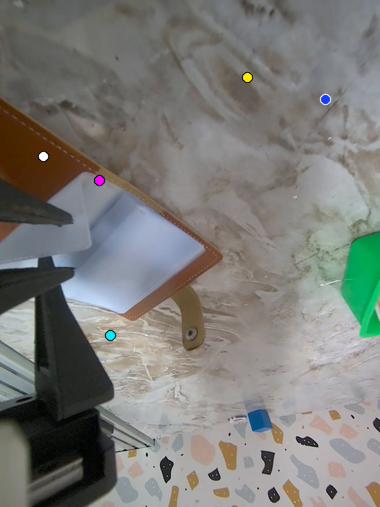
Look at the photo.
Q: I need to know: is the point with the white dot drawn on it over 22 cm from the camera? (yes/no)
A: no
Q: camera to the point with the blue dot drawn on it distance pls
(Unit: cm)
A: 10.8 cm
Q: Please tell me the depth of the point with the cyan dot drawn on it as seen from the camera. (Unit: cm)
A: 22.4 cm
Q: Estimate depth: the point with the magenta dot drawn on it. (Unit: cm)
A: 11.6 cm
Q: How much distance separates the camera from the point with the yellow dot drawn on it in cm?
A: 9.8 cm
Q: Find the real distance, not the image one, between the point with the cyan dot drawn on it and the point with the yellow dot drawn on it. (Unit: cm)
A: 23.4 cm
